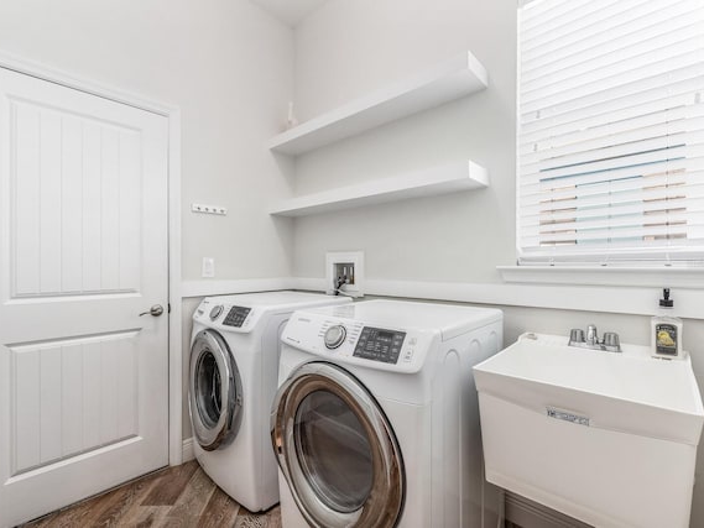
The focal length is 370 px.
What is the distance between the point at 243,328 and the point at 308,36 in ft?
7.14

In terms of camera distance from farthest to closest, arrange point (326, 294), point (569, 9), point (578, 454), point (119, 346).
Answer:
point (326, 294) > point (119, 346) > point (569, 9) > point (578, 454)

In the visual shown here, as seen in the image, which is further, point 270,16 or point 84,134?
point 270,16

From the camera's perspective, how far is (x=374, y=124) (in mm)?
2153

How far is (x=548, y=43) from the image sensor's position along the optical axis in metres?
1.61

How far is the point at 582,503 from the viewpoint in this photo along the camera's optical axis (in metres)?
0.95

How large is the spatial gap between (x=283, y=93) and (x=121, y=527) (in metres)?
2.68

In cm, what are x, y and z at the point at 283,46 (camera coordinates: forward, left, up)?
(269, 50, 159)

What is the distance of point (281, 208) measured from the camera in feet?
8.05

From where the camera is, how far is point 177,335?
2048 mm

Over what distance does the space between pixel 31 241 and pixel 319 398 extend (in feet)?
4.82

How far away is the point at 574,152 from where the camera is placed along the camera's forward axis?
5.08 ft

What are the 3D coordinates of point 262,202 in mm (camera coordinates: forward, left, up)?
(2522, 617, 426)

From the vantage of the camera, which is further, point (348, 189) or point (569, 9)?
point (348, 189)

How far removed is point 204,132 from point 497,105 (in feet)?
5.36

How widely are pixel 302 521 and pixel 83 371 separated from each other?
4.13 ft

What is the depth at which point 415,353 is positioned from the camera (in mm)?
1067

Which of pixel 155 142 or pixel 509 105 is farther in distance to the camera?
pixel 155 142

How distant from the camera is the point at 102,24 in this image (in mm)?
1811

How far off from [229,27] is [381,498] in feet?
8.77

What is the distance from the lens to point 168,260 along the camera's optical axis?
2.03 m

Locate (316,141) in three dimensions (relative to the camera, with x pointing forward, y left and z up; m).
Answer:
(2.43, 0.24, 0.81)

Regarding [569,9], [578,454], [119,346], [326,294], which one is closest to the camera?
[578,454]
